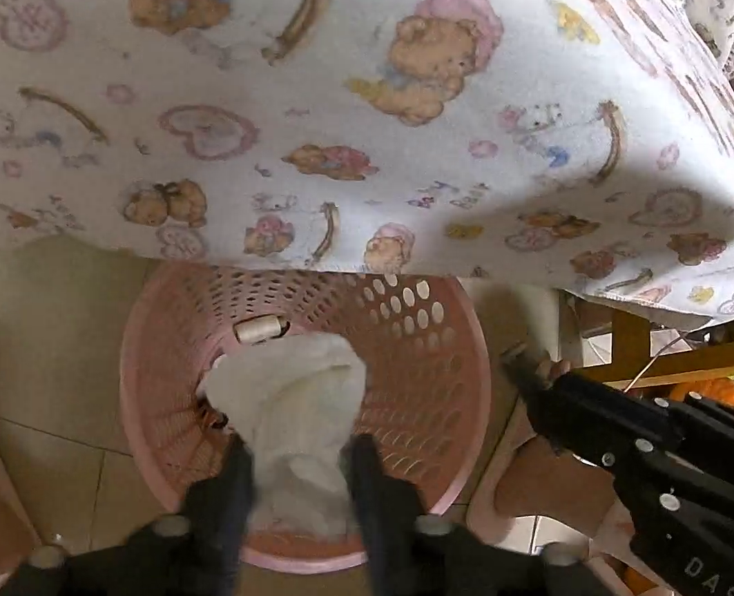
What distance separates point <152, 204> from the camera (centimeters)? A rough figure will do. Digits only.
16
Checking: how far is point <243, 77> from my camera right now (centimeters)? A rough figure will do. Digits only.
9
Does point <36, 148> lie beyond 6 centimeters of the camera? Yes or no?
yes
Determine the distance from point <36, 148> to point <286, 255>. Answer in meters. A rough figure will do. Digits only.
0.12
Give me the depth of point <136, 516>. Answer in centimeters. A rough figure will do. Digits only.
35
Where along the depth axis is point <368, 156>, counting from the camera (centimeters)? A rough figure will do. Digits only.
13
